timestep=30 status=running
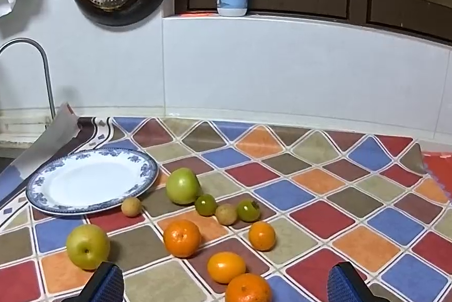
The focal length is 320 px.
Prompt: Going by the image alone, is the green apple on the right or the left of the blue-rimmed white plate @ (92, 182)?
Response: right

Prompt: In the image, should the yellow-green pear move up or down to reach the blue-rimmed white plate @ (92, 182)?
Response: up

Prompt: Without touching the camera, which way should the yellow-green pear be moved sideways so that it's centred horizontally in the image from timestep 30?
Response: right

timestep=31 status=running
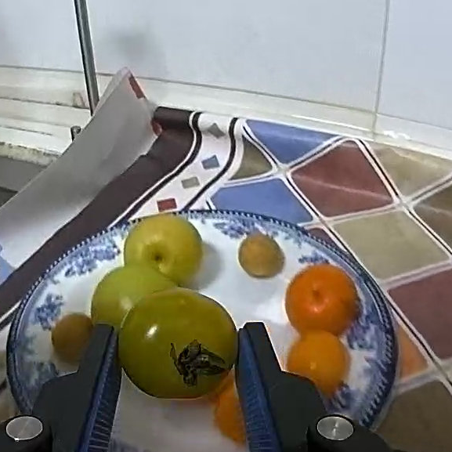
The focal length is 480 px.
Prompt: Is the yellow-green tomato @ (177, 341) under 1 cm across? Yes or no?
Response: no

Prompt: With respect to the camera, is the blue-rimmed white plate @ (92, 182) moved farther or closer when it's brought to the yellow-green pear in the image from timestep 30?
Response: closer

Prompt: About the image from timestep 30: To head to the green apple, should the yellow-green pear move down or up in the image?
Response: up

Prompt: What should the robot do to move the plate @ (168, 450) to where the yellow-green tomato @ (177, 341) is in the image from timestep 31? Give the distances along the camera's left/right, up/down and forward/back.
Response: right by 0.4 cm / up by 8.2 cm / back by 9.7 cm

